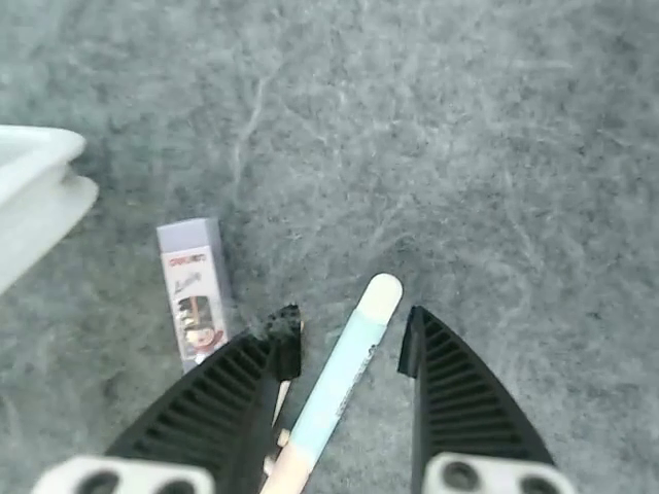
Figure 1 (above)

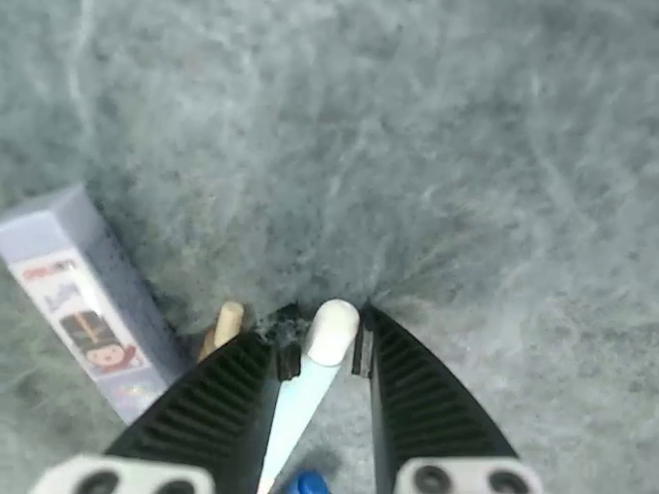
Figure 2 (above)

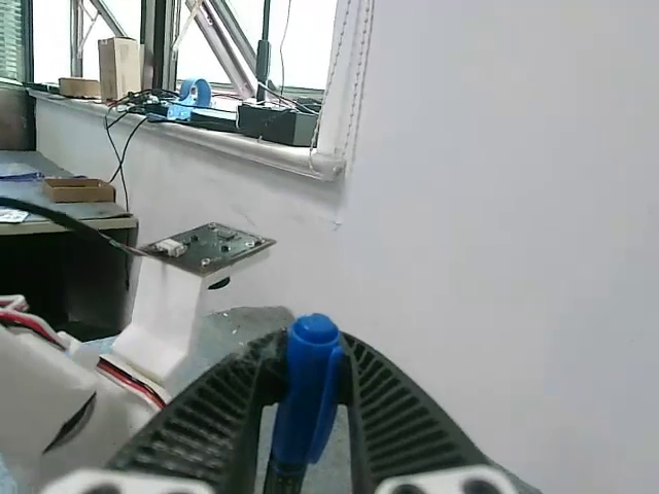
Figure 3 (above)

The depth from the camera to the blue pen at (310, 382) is 11.9 centimeters.
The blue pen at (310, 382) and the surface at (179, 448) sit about 4.2 centimeters from each other.
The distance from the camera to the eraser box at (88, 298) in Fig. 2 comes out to 10.7 centimeters.
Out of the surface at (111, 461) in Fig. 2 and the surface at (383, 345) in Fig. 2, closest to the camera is the surface at (111, 461) in Fig. 2.
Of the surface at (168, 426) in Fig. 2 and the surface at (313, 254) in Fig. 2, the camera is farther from the surface at (313, 254) in Fig. 2.
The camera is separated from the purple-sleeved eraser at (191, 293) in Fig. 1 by 15.1 centimeters.
